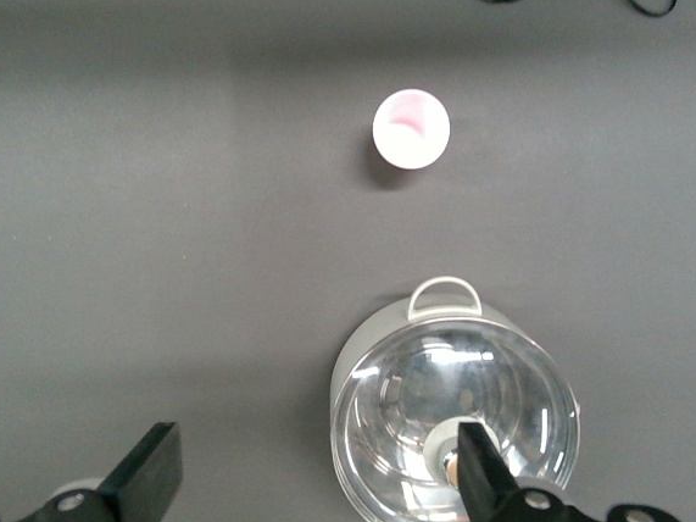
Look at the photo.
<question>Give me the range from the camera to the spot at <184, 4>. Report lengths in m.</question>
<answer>Looks like 0.541 m.</answer>
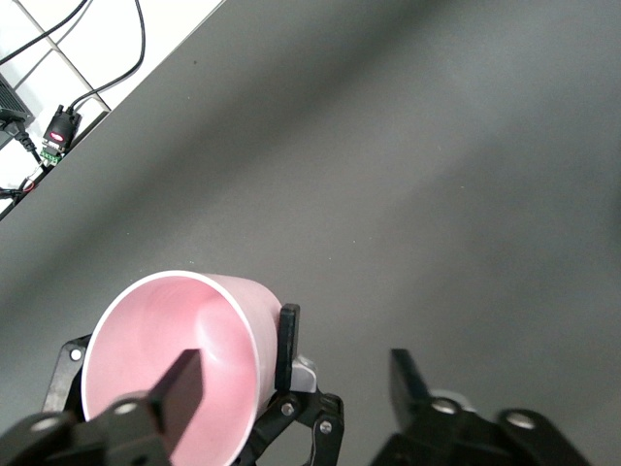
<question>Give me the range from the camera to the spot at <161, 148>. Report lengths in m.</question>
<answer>Looks like 0.550 m.</answer>
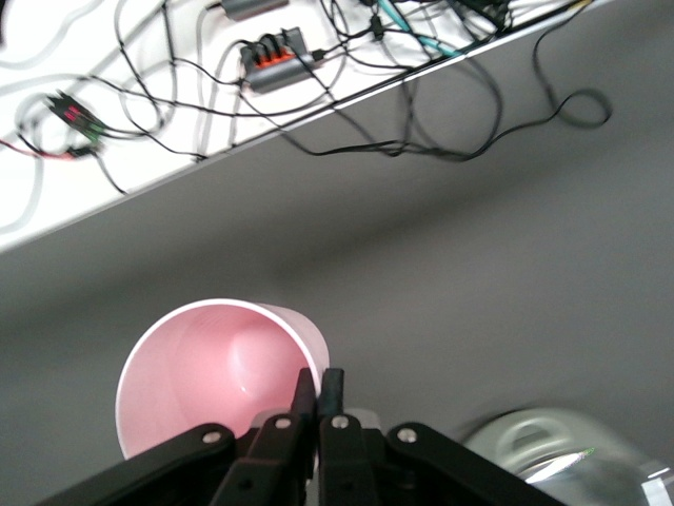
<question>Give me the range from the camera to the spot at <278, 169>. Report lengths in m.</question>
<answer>Looks like 0.571 m.</answer>
